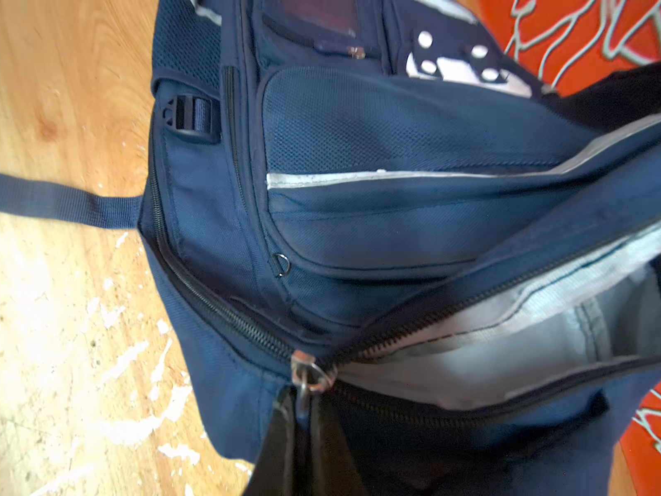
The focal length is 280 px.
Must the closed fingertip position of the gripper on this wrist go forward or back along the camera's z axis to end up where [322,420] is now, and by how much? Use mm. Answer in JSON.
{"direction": "back", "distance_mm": 20}

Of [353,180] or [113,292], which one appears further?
[113,292]

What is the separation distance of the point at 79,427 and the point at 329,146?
0.242 meters

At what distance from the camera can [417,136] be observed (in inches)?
6.86

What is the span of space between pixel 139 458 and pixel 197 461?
0.041m

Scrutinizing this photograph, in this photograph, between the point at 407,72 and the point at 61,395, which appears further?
the point at 407,72

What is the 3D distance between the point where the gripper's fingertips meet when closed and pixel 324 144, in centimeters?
12.8

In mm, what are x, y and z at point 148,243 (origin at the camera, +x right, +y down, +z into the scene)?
(-111, -3, 158)

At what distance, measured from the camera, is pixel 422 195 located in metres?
0.163

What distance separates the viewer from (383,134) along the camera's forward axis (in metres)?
0.172

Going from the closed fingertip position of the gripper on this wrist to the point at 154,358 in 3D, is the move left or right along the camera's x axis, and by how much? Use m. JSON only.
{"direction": "left", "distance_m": 0.124}

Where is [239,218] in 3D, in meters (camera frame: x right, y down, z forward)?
(-0.055, -0.017, 0.162)

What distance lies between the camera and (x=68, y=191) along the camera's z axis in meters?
0.184

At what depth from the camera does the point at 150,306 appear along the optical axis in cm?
20.4

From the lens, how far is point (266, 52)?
0.212 m

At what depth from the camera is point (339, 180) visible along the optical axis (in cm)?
16.0

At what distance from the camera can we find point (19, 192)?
0.171 meters

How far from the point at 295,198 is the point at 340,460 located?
119 mm

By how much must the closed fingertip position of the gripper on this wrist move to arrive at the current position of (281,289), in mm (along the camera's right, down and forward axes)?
(-17, -26, 56)

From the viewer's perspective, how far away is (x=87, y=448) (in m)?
0.177

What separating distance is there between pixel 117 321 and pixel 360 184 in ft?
0.645

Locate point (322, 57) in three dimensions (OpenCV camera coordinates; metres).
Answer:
(-0.008, -0.150, 0.229)

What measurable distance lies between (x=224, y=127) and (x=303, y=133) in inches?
2.14

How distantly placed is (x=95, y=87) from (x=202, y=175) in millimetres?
134

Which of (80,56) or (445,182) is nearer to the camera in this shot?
(445,182)
